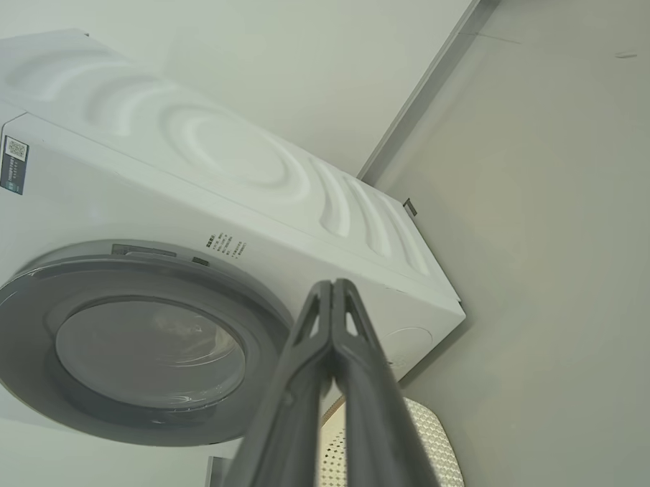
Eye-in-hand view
**Question:** What depth does the camera see point <303, 112> at?
**Answer:** 943 millimeters

**Question:** What distance is point <222, 40> from the camera at?
**Answer:** 836 millimeters

**Question:** How far back from the lens is point <16, 485>?
**Answer:** 1048 millimeters

**Question:** If I drew a straight line from point <365, 118> to point <222, 40>, how long would it be?
**Answer:** 402 millimeters

**Question:** What's the range from the camera to point <371, 123>?
**Answer:** 989 millimeters

**Question:** Is point <363, 140> located more distant from the camera compared to point <347, 6>?
**Answer:** Yes

**Question:** What's the z-distance of point <365, 118> from the camera?
**Answer:** 980 millimeters

